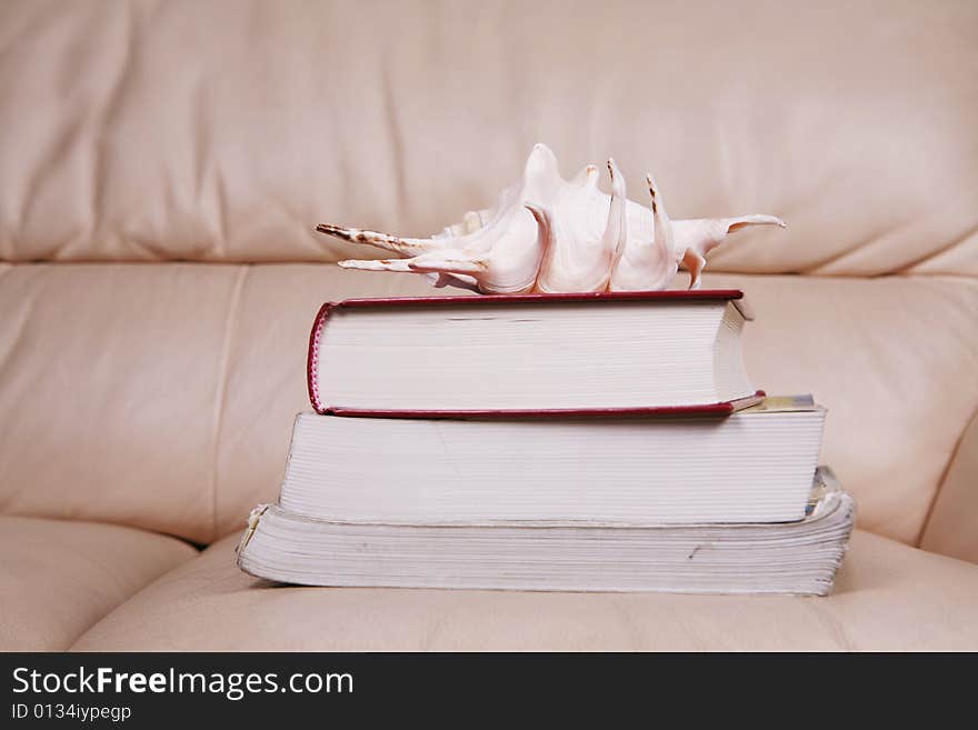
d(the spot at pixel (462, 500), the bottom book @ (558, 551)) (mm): 37
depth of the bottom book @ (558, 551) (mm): 508
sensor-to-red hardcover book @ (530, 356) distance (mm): 511
